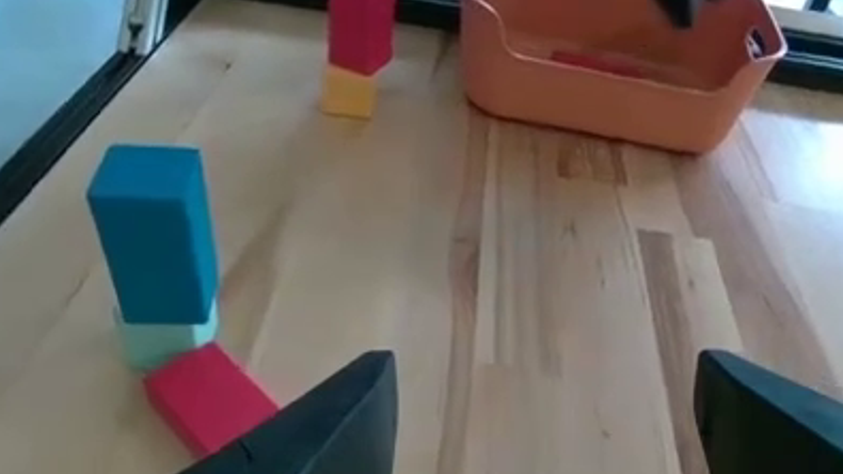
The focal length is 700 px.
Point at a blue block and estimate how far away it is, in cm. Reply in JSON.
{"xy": [146, 193], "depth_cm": 22.2}
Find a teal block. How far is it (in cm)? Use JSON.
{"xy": [150, 342], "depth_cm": 26.5}
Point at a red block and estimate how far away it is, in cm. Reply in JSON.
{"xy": [212, 404], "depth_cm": 25.5}
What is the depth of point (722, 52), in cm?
51.3
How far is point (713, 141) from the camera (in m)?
0.46
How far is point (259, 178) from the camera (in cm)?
38.1
